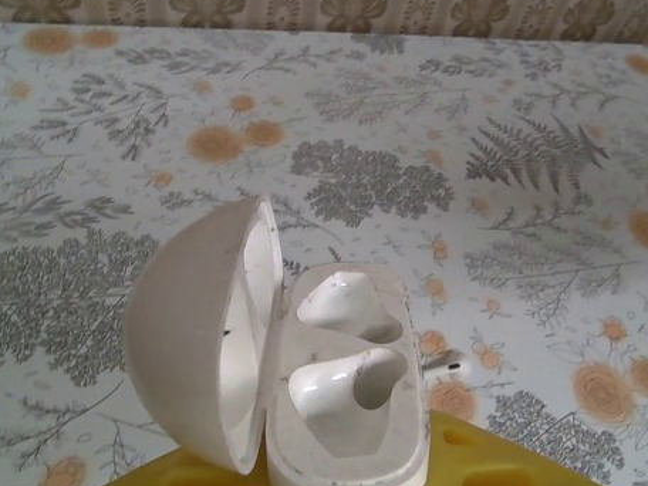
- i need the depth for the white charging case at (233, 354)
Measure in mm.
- 63 millimeters
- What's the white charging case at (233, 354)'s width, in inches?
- 1.6 inches
